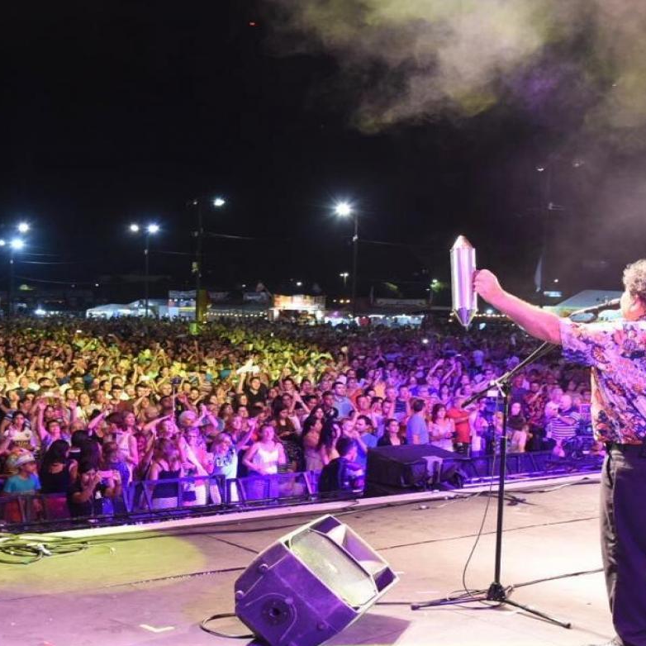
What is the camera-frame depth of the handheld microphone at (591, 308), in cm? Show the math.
Edge pixels: (569, 316), (620, 300)
Real size across the view ≈ 24.0 cm
Apparent size = √((620 − 569)² + (316 − 300)²) = 53 px
Focal length ≈ 870 px
Distance = focal length × real size ÷ apparent size = 870 × 24.0 ÷ 53 = 394.0 cm
